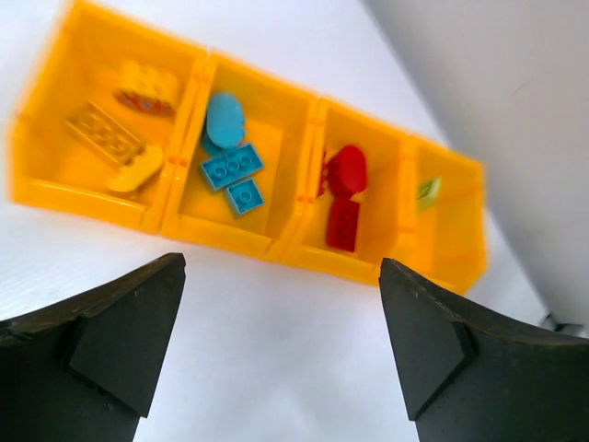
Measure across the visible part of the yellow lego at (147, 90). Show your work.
True span ≈ 4.6 cm
Endpoints: (142, 110), (154, 66)
Apparent span = √((154 - 142)² + (110 - 66)²) = 46 px
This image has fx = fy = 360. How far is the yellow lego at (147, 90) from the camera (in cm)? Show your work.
Distance = focal length × true span / apparent span = 360 × 4.6 / 46 = 36.0 cm
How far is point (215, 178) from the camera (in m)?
0.378
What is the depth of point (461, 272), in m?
0.443
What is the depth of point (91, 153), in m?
0.353
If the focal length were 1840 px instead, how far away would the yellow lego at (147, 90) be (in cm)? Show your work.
Distance = focal length × true span / apparent span = 1840 × 4.6 / 46 = 184.0 cm
